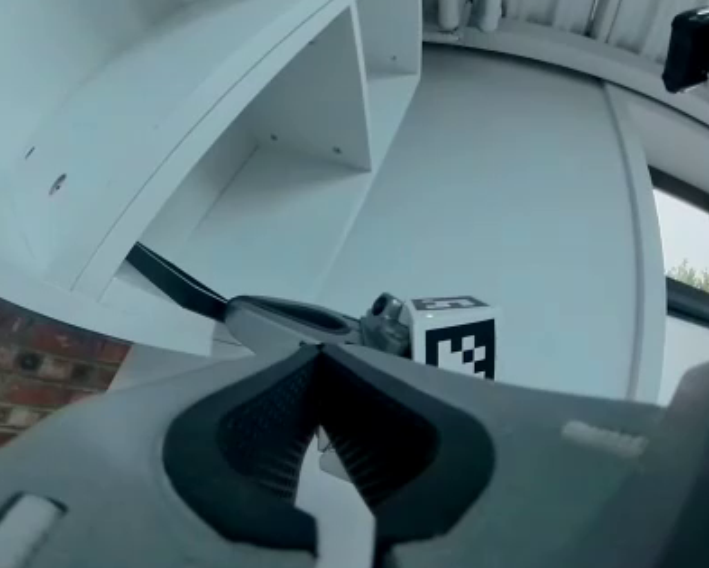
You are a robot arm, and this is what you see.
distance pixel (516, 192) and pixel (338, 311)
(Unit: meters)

0.640 meters

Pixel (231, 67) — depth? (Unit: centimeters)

10.9 centimeters

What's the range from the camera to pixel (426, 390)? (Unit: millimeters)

83 millimeters

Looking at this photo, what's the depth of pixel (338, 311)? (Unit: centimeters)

71.2 centimeters

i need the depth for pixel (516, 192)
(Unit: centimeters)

74.9 centimeters

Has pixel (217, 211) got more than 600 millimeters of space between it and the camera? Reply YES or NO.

NO

